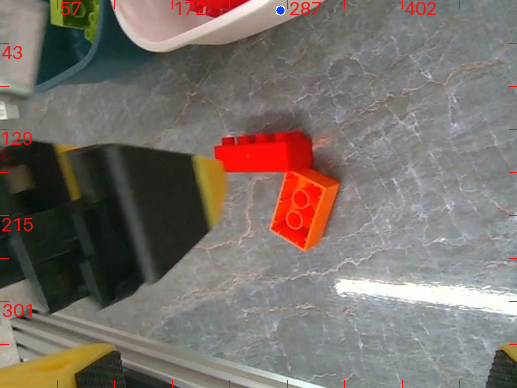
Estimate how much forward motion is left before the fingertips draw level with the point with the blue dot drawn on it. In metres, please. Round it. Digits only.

0.18

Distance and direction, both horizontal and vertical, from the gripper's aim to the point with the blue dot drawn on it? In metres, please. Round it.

left by 0.01 and up by 0.07

